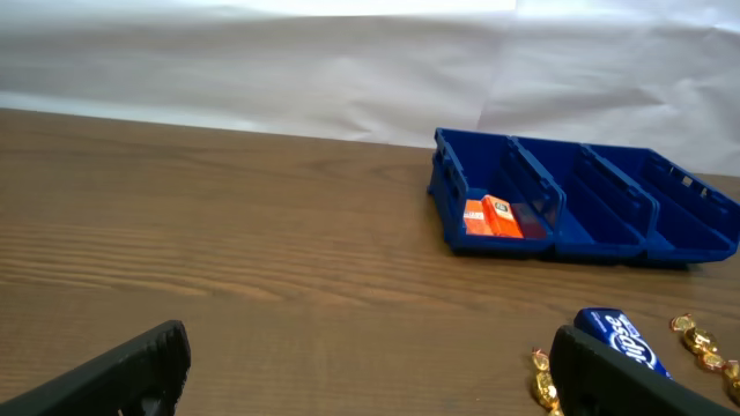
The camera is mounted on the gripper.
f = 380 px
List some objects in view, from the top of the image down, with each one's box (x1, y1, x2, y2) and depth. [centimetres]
1. blue plastic bin: [428, 129, 562, 253]; 48.4 cm
2. blue plastic bin: [513, 138, 657, 259]; 42.3 cm
3. blue plastic bin: [590, 144, 740, 262]; 40.8 cm
4. orange small box: [464, 195, 524, 238]; 41.0 cm
5. blue snack package: [574, 307, 672, 379]; 29.6 cm
6. gold wrapped candy: [671, 313, 725, 371]; 32.0 cm

